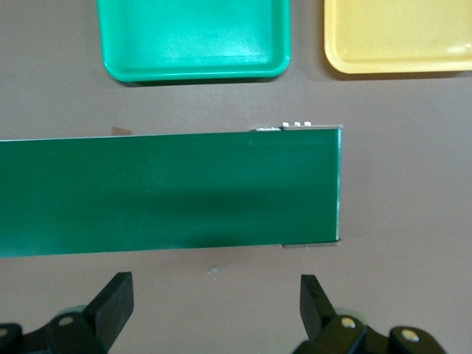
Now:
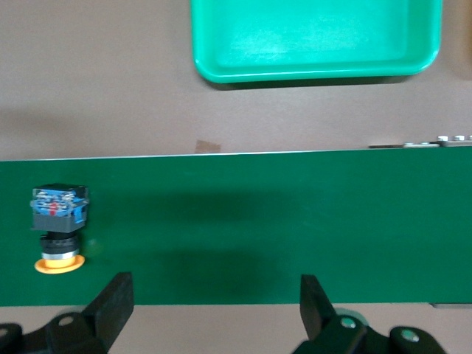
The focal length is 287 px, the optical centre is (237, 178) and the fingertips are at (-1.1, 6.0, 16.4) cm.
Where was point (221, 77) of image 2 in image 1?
[125, 77]
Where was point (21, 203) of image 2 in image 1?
out of view
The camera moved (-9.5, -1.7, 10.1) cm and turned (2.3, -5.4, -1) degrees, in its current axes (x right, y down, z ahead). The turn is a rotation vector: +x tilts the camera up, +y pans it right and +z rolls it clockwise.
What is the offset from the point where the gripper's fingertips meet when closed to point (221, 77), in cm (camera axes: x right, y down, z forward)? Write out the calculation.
Same point in image 1: (125, 77)
Lens distortion: small
Without the rotation = (125, 77) rotated by (-2.3, 5.4, 1) degrees = (158, 91)
Parallax in x = 158 − 221 = -63 px
Pixels from centre = 158 − 237 = -79 px
Depth = (focal length × move right − pixels from centre × move ahead) ÷ parallax = (287 × (-9.5) − (-79) × 10.1) ÷ (-63) = (-2726.5 − (-797.9)) ÷ (-63) = -1928.6 ÷ (-63) = 30.6 cm
Right of the camera ≈ -1.8 cm
Down from the camera ≈ -10.9 cm
Offset = (right, down, depth) − fingertips = (-1.8, -10.9, 30.6) − (-1.1, 6.0, 16.4) = (-0.7, -16.9, 14.2) cm
Between the fingers? no
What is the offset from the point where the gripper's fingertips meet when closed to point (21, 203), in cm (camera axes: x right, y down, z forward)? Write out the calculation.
Same point in image 1: out of view, so can't triangulate
Depth by eye ≈ 27.8 cm
Right of the camera ≈ -21.3 cm
Down from the camera ≈ 2.5 cm
Offset = (right, down, depth) − fingertips = (-21.3, 2.5, 27.8) − (-1.1, 6.0, 16.4) = (-20.2, -3.5, 11.4) cm
Between the fingers? no
